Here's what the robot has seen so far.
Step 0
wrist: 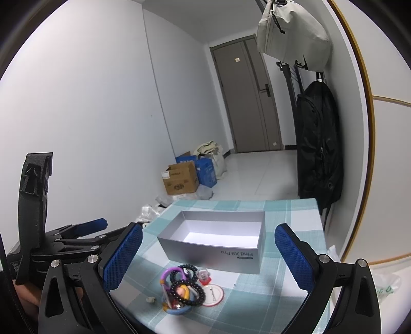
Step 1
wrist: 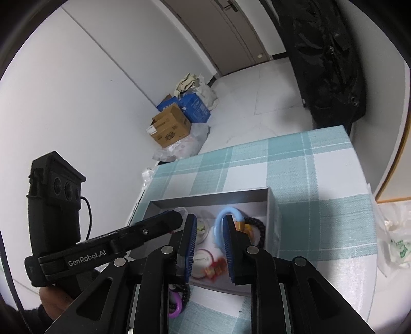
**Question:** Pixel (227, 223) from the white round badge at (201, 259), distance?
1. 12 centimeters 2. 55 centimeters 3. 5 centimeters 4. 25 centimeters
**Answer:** 1

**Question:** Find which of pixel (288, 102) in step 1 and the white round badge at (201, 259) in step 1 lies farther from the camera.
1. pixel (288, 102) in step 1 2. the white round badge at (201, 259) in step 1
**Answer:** 1

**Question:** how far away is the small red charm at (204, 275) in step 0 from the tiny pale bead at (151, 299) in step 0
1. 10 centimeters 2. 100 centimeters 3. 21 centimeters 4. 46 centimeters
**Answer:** 1

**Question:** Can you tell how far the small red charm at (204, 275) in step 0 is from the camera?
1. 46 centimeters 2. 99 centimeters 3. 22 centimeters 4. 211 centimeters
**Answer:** 3

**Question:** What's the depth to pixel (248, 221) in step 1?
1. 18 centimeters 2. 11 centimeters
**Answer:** 1

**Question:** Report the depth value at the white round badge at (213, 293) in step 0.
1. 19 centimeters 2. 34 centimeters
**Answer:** 1

